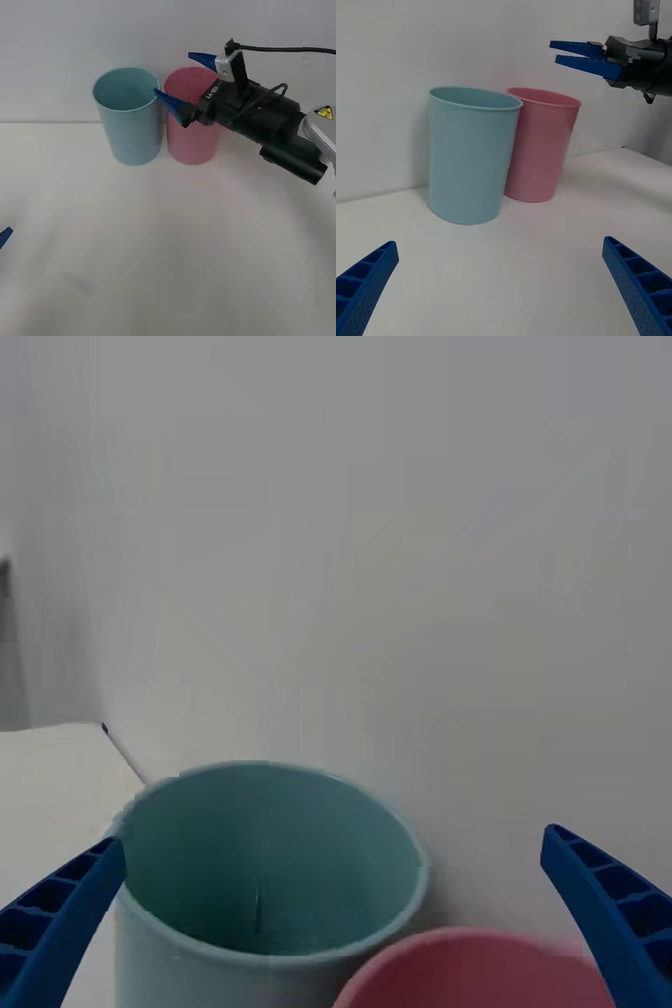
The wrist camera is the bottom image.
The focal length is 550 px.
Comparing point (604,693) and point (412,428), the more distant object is point (412,428).
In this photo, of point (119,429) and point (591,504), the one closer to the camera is point (591,504).
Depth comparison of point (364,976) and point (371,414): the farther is point (371,414).
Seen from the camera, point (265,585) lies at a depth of 43.7 cm.
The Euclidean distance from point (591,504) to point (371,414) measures 15.1 cm.
